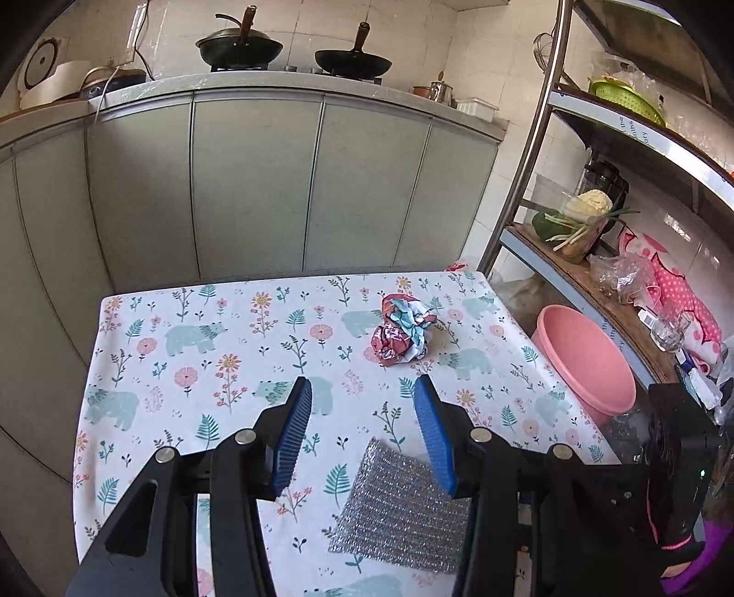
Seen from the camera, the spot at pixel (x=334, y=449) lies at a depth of 0.190 metres.
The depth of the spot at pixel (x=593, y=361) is 0.400 metres.
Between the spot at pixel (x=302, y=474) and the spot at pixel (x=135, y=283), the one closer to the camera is the spot at pixel (x=302, y=474).
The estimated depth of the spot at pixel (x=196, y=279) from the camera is 0.896 metres.
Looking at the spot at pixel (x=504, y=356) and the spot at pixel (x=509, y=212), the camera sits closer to the spot at pixel (x=504, y=356).
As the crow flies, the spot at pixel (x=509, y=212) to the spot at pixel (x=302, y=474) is 0.695 metres.
